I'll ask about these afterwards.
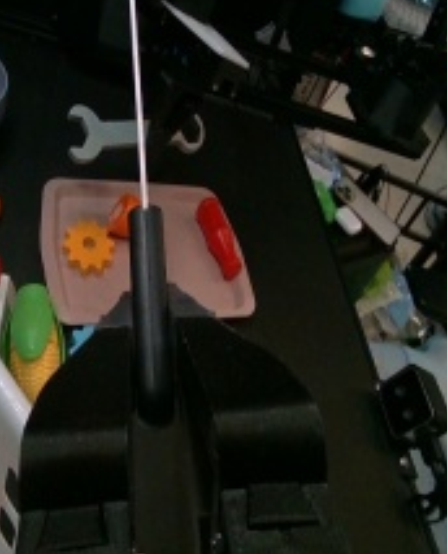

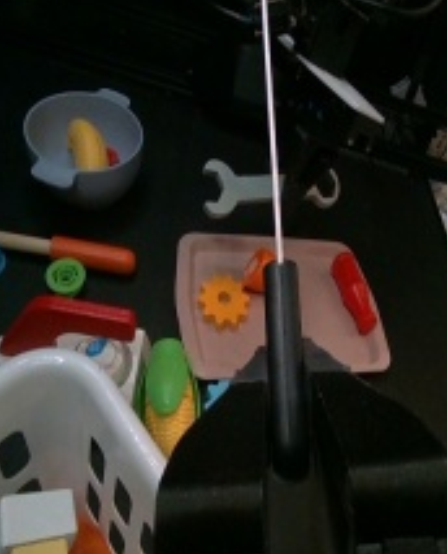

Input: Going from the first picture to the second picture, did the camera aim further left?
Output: yes
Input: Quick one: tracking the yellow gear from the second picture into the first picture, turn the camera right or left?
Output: left
